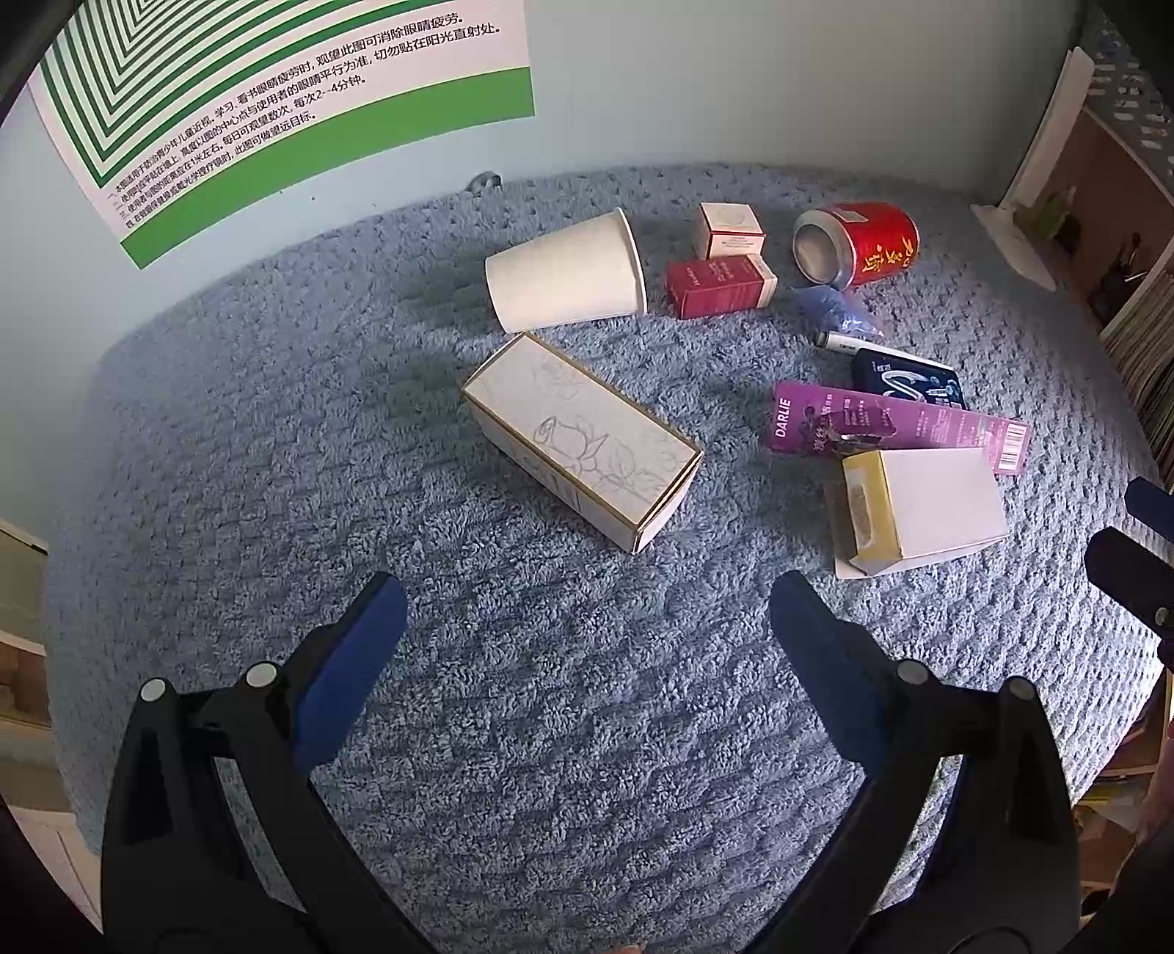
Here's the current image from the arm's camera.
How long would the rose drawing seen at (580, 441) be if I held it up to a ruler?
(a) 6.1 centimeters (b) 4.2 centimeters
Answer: (a) 6.1 centimeters
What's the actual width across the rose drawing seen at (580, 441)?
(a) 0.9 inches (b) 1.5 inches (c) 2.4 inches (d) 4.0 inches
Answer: (a) 0.9 inches
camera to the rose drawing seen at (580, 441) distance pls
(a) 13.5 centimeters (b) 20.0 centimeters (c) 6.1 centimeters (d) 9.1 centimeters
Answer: (b) 20.0 centimeters
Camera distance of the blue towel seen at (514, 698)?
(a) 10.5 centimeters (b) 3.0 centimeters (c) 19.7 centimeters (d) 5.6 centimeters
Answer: (c) 19.7 centimeters
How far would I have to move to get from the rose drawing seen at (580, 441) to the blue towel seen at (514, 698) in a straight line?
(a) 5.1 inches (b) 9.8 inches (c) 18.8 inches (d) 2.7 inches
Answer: (a) 5.1 inches
